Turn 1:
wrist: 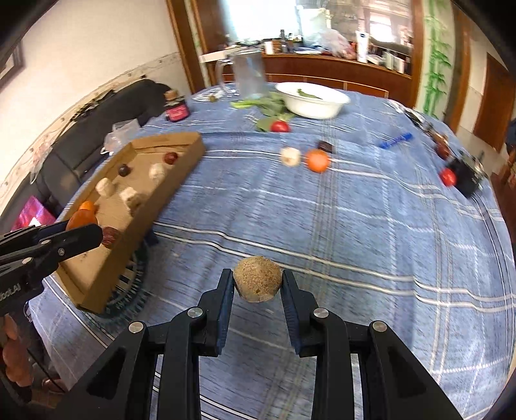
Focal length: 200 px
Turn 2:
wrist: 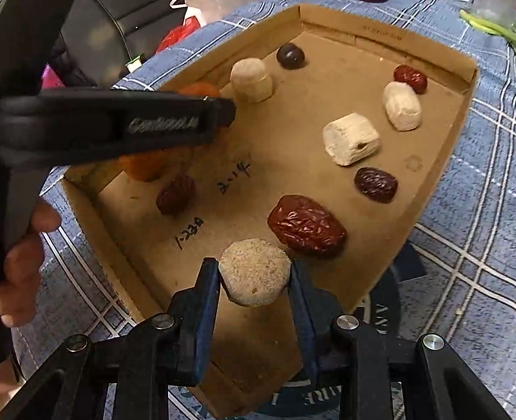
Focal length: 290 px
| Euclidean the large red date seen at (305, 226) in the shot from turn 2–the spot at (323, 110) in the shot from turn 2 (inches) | 4.5 |
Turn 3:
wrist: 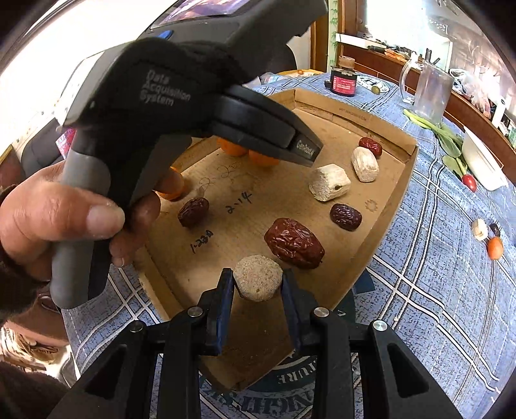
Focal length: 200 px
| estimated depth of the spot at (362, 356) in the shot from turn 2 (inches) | 2.6 |
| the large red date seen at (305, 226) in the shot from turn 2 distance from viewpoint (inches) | 5.9 |
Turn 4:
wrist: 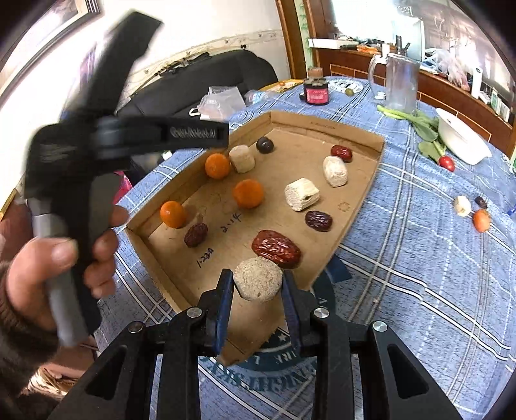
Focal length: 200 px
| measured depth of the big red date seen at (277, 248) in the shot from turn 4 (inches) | 6.6 |
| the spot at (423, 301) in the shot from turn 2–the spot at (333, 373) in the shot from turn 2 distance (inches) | 4.0 |
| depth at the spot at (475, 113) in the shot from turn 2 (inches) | 7.6 |
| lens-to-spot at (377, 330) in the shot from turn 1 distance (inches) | 2.4 |
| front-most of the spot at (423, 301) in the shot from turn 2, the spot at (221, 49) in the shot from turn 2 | spot at (423, 301) in the shot from turn 2 |
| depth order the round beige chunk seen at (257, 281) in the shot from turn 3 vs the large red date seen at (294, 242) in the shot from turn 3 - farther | large red date |
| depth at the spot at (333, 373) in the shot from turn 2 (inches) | 2.7 |
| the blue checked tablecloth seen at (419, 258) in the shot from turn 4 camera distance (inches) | 5.8 |
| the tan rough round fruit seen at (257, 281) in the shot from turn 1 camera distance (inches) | 4.1 |
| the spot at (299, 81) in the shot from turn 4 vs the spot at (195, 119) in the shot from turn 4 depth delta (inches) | 35.8 |
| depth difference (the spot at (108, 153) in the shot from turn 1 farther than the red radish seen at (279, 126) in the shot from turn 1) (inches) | 22.8 |
